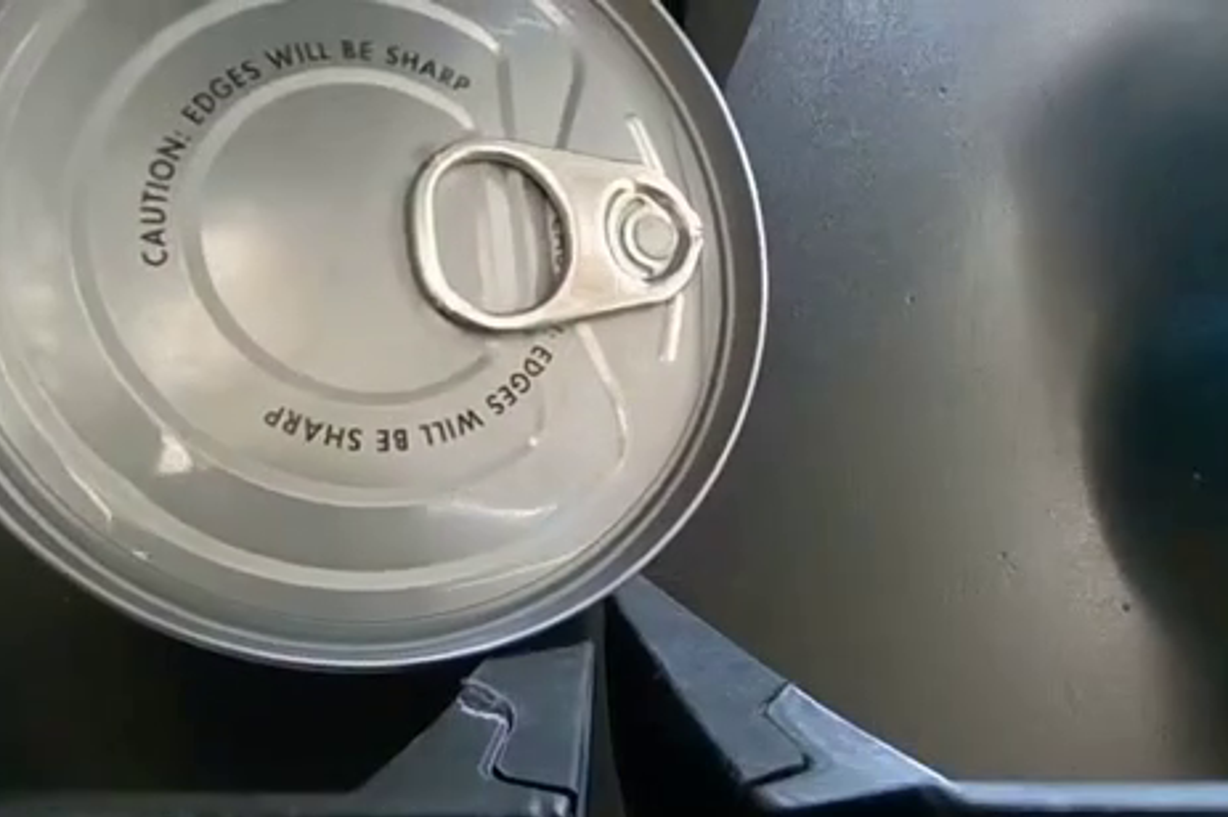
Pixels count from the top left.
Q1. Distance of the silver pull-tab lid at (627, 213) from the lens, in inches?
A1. About 3.4 inches

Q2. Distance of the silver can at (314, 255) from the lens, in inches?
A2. About 3.1 inches

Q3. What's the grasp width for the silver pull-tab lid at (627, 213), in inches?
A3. About 0.7 inches

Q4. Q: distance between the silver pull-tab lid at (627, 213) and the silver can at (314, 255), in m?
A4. About 0.031 metres

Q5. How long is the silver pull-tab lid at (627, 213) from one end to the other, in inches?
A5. About 1.2 inches

